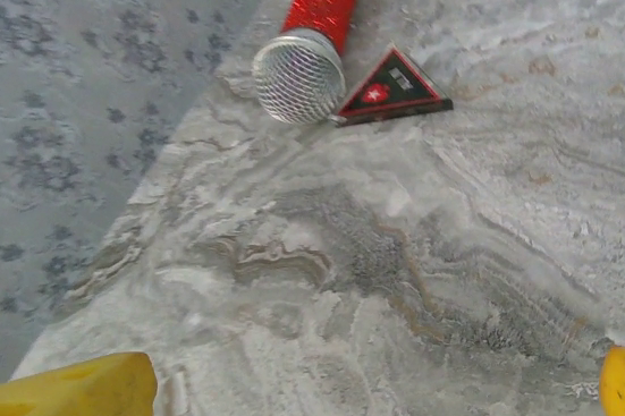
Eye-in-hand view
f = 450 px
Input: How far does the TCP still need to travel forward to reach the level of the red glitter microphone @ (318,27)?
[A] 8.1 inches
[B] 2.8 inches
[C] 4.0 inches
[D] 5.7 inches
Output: A
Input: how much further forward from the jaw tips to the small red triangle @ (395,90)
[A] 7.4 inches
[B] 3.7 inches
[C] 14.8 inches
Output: A
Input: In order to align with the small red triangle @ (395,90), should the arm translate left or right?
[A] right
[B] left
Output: A
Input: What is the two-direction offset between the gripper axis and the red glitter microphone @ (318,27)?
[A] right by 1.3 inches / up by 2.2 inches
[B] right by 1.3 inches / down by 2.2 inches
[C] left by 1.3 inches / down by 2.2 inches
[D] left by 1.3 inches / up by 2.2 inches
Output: D
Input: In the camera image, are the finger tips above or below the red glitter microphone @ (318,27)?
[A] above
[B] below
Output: B
